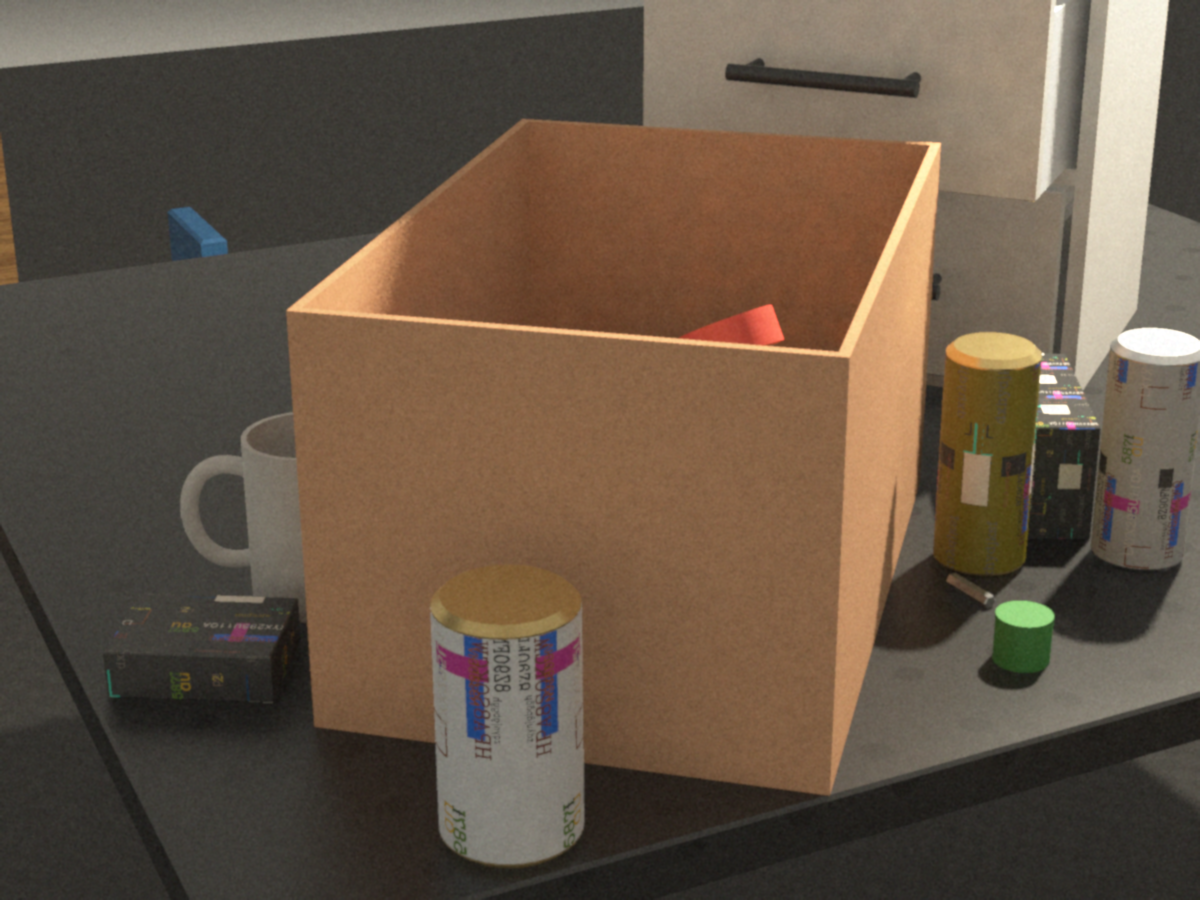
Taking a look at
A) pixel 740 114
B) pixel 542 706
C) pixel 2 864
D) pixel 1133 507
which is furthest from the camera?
pixel 2 864

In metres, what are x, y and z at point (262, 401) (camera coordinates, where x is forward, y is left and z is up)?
(1.436, 0.237, 0.034)

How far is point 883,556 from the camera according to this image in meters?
1.110

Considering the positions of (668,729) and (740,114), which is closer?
(668,729)

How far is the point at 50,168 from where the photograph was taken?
4.338 meters

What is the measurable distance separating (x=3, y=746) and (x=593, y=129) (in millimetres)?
1211

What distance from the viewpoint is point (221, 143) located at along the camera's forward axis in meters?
4.528

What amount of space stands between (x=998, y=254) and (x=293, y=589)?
557 mm

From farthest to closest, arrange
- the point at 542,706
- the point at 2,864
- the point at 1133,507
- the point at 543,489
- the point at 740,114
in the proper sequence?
the point at 2,864 → the point at 740,114 → the point at 1133,507 → the point at 543,489 → the point at 542,706

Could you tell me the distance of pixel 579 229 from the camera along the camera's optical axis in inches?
50.78

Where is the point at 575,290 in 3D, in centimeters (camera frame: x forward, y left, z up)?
(130.6, 1.6, 10.2)

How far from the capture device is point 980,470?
114.4cm

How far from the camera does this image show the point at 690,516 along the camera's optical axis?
92.6 cm

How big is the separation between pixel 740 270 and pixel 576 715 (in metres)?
0.450

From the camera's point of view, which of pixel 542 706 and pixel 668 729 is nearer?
pixel 542 706

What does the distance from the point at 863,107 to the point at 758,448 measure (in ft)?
1.543

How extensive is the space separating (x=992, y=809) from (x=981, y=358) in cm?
102.2

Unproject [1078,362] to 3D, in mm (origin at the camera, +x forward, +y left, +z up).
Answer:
(1415, -332, 61)

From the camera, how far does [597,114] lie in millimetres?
4762

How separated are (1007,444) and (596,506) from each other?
1.003 ft

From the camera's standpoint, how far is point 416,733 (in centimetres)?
101.0

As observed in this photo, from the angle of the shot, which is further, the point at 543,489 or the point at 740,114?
the point at 740,114

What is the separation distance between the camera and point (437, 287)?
3.706ft
